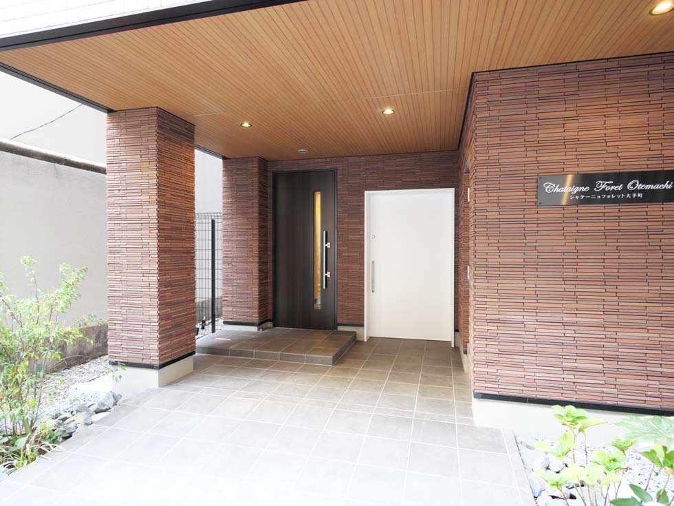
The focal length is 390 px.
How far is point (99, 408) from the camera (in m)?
3.10
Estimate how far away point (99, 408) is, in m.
3.10
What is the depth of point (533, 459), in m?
2.38
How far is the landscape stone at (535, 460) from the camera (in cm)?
241.9
